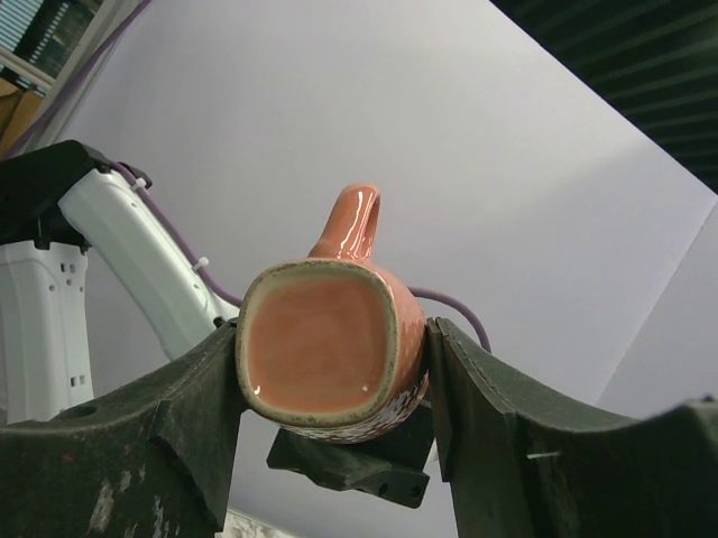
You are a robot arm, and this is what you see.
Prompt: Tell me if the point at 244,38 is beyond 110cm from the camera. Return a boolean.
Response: False

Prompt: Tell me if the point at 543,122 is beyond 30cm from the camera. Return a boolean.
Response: True

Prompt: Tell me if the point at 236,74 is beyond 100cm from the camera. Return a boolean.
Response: False

